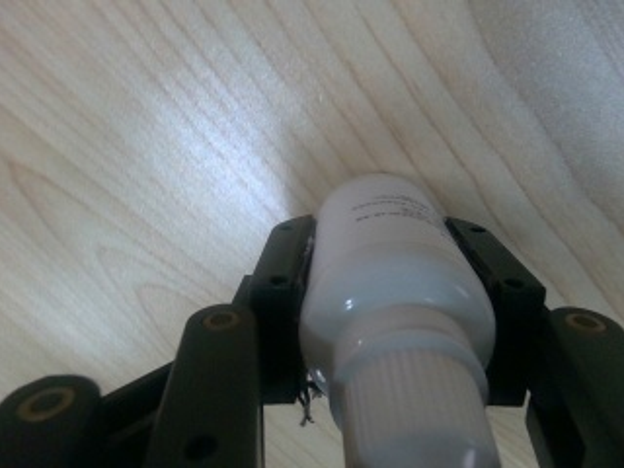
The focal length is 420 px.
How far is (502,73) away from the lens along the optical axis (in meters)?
0.09

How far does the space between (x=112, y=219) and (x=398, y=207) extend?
3.18 inches

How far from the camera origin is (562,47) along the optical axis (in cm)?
9.1

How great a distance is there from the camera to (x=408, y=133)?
0.333 feet

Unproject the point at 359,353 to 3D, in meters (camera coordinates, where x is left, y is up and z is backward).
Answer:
(-0.007, -0.018, -0.064)

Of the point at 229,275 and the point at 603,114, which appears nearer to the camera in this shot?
the point at 603,114

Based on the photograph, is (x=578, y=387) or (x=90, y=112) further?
(x=90, y=112)

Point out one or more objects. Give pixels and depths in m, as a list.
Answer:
- white plastic bottle (390, 283): 0.068 m

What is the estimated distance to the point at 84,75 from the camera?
104 millimetres

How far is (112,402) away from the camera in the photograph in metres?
0.07

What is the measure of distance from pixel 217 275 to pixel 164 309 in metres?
0.02

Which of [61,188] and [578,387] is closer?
[578,387]

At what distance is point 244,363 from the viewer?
0.06 meters

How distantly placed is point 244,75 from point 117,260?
0.06 metres

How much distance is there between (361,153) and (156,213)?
0.06 m

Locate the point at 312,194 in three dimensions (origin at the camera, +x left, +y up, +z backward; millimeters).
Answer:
(0, 10, -110)

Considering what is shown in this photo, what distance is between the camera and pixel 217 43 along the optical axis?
0.10 m

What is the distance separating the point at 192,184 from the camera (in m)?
0.11
